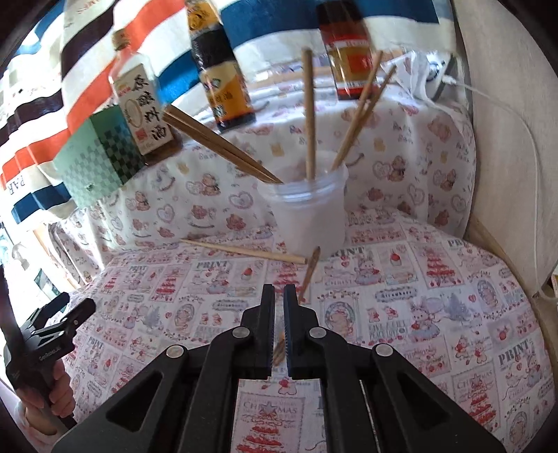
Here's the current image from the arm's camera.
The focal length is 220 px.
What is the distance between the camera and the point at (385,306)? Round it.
0.18 m
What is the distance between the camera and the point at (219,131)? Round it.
0.29 m
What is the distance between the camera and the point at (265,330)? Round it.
0.08 m
